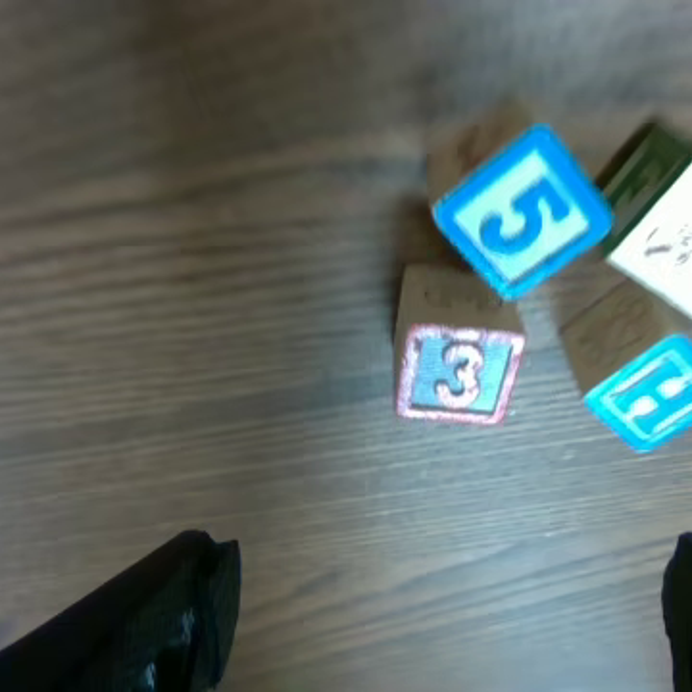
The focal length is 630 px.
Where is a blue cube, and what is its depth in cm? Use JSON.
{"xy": [523, 218], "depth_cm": 13.5}
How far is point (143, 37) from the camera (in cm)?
13.9
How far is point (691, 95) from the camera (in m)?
0.15
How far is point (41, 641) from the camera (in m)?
0.06
